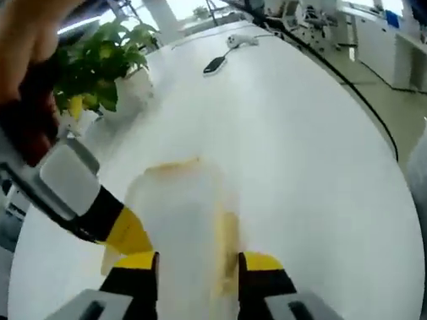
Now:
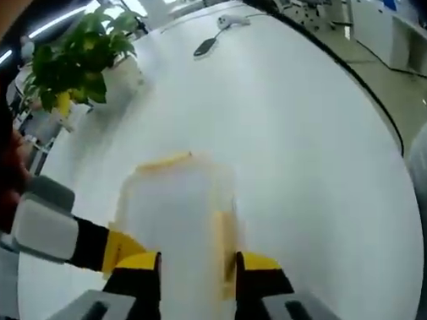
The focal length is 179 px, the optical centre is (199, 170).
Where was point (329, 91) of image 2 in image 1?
[329, 106]
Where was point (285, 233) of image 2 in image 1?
[285, 236]
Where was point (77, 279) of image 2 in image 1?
[72, 279]
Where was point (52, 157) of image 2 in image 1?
hidden
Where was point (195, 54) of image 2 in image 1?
[205, 71]
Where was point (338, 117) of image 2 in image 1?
[337, 130]
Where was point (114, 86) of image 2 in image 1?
[125, 96]
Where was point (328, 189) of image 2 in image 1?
[327, 195]
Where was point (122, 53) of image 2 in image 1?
[134, 65]
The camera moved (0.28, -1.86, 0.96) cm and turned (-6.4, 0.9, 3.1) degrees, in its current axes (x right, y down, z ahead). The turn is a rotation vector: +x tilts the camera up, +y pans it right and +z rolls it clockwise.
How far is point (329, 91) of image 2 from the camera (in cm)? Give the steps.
In image 1: (329, 106)
Lens distortion: too large to triangulate
Depth ≈ 20.9 cm
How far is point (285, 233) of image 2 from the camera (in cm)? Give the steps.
In image 1: (285, 236)
Lens distortion: too large to triangulate
Depth ≈ 15.7 cm
